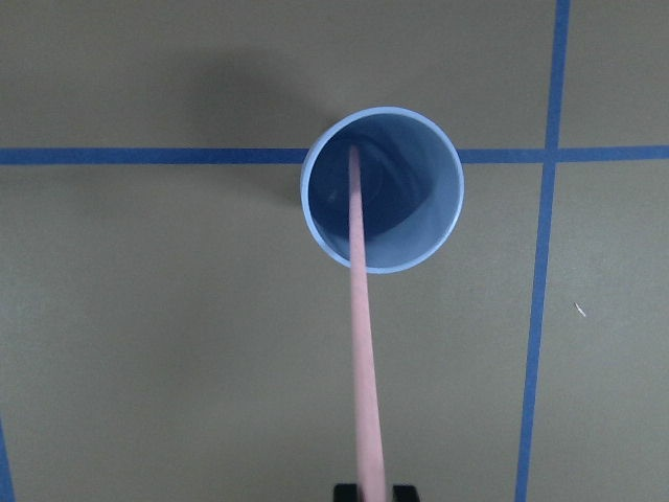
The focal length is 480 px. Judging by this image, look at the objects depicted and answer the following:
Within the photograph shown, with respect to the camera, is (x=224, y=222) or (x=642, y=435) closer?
(x=224, y=222)

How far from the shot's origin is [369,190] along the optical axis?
1.091 ft

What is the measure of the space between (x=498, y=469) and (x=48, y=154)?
1.338ft

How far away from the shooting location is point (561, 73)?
1.108 ft

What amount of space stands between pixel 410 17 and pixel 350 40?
0.138 ft

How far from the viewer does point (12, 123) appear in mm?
294

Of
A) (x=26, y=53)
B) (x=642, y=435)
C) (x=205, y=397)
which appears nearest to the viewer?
(x=26, y=53)

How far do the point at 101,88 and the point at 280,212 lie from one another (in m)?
0.13

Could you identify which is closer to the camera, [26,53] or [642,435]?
[26,53]

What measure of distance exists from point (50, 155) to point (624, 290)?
0.42 meters

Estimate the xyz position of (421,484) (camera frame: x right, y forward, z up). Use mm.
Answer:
(70, 392, -191)

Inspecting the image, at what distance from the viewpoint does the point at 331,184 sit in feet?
1.08

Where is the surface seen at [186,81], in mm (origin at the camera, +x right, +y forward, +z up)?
(-94, 304, 106)

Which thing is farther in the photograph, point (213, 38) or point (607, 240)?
point (607, 240)

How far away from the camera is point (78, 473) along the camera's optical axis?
0.35 meters

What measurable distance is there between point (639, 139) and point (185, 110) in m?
0.32

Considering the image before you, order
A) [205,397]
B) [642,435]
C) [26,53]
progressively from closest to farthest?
[26,53] → [205,397] → [642,435]

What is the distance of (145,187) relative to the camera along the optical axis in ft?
1.03

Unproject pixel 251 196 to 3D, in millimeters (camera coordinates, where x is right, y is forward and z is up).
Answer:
(-57, 324, 36)

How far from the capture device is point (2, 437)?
33.4 centimetres

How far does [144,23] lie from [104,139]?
0.07m

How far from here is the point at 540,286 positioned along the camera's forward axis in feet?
1.21

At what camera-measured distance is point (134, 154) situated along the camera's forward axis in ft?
1.01
